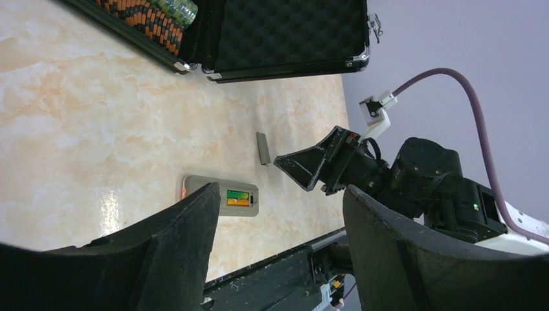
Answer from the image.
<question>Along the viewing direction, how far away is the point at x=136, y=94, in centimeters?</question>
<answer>32.1 centimeters</answer>
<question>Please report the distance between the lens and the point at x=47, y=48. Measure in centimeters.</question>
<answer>25.7 centimeters</answer>
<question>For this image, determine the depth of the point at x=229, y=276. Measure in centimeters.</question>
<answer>38.8 centimeters</answer>
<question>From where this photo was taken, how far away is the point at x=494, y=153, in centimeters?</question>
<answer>70.1 centimeters</answer>
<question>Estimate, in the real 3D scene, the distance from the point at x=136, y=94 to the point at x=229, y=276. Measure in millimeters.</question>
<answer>266 millimeters</answer>
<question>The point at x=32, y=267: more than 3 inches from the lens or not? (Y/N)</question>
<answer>N</answer>
